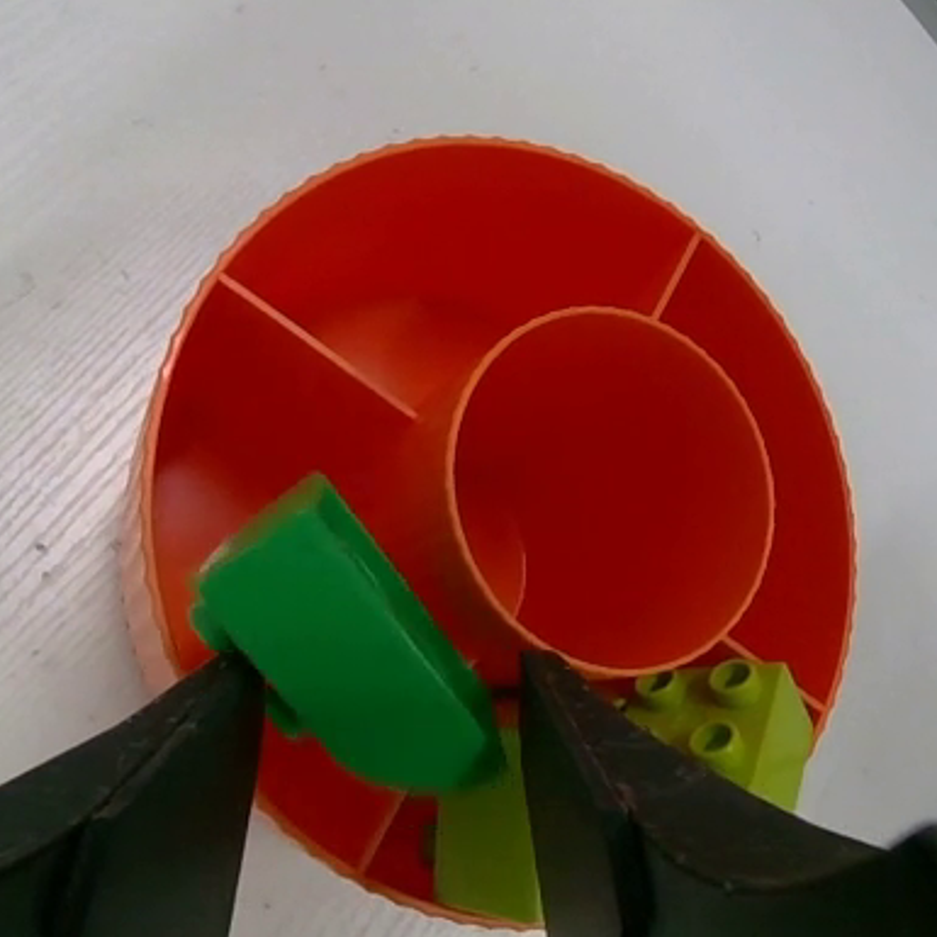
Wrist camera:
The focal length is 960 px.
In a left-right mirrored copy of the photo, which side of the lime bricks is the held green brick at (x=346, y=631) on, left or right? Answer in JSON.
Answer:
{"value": "right"}
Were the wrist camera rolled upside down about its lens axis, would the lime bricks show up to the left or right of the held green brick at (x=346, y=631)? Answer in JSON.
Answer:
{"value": "left"}
